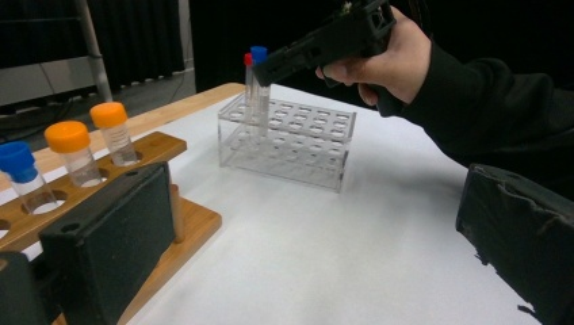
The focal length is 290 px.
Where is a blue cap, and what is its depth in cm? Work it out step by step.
Position in the image: (16, 159)
Edges: (18, 141), (18, 182)
Size in pixels = 182 - 141 = 41 px
Real size ~ 2.3 cm
Depth = focal length * real size / size in pixels = 290 * 2.3 / 41 = 16.3 cm
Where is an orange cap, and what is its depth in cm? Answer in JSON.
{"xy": [67, 136], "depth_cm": 16.9}
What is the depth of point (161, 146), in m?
0.242
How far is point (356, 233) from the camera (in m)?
0.294
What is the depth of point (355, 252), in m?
0.273
